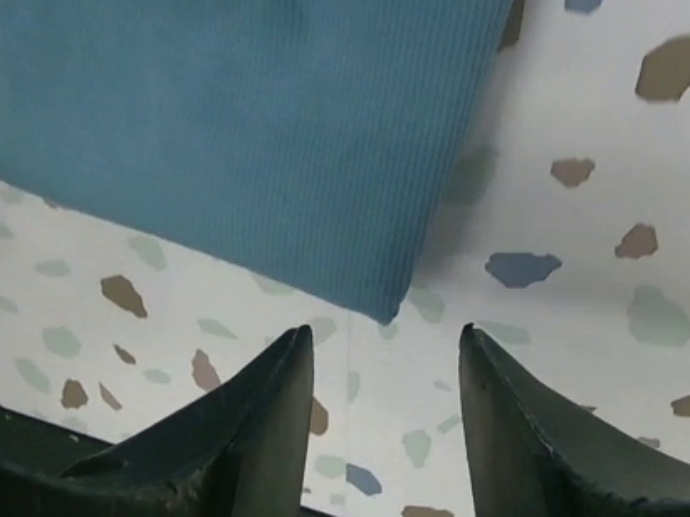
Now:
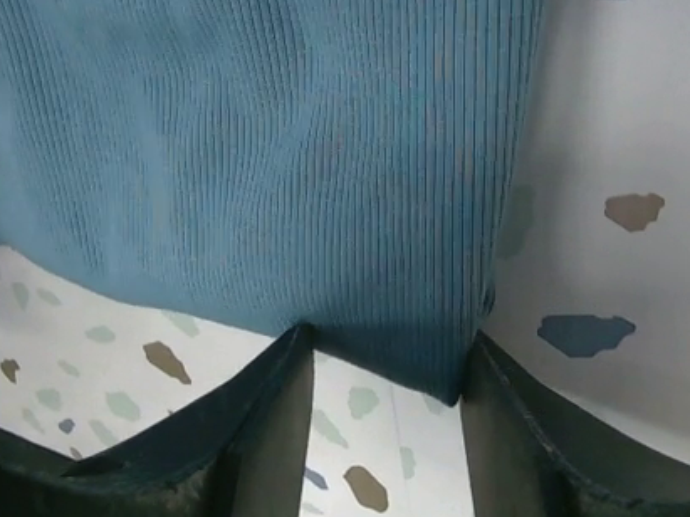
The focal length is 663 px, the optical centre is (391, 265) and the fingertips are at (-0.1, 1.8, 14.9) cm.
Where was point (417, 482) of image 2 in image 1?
[358, 404]
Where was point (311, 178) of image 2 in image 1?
[299, 130]
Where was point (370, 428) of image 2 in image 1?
[322, 355]
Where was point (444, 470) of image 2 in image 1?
[385, 392]
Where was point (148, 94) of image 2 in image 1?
[158, 40]
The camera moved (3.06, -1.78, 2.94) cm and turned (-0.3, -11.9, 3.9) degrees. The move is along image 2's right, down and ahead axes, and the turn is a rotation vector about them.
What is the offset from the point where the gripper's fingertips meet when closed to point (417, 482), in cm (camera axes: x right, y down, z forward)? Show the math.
Same point in image 1: (358, 404)
Lens distortion: small
With the camera's turn undone = (358, 404) rotated by (0.3, 11.9, -3.9) degrees = (506, 399)
Disparity in x = 506 - 417 = 89 px
Pixels from centre = 506 - 391 = 115 px
Depth = (focal length * move right - pixels from centre * move ahead) / disparity = (663 * 3.06 - 115 * 2.94) / 89 = (2028.78 - 338.1) / 89 = 1690.68 / 89 = 19.0 cm
Right of the camera = (x - centre x) * depth / focal length = (417 - 391) * 19.0 / 663 = 0.7 cm
Down from the camera = (y - centre y) * depth / focal length = (482 - 265) * 19.0 / 663 = 6.2 cm
From the fingertips = (right, down, depth) - fingertips = (0.7, 6.2, 19.0) - (-0.1, 1.8, 14.9) = (0.8, 4.4, 4.1) cm
Between the fingers? no
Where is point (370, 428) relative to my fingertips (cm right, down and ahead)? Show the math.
Same point in image 1: (322, 355)
Lens distortion: small
With the camera's turn undone = (322, 355) rotated by (0.3, 11.9, -3.9) degrees = (466, 351)
Disparity in x = 466 - 370 = 96 px
Pixels from centre = 466 - 391 = 75 px
Depth = (focal length * move right - pixels from centre * move ahead) / disparity = (663 * 3.06 - 75 * 2.94) / 96 = (2028.78 - 220.5) / 96 = 1808.28 / 96 = 18.8 cm
Right of the camera = (x - centre x) * depth / focal length = (370 - 391) * 18.8 / 663 = -0.6 cm
Down from the camera = (y - centre y) * depth / focal length = (428 - 265) * 18.8 / 663 = 4.6 cm
From the fingertips = (right, down, depth) - fingertips = (-0.6, 4.6, 18.8) - (-0.1, 1.8, 14.9) = (-0.5, 2.8, 3.9) cm
Between the fingers? no
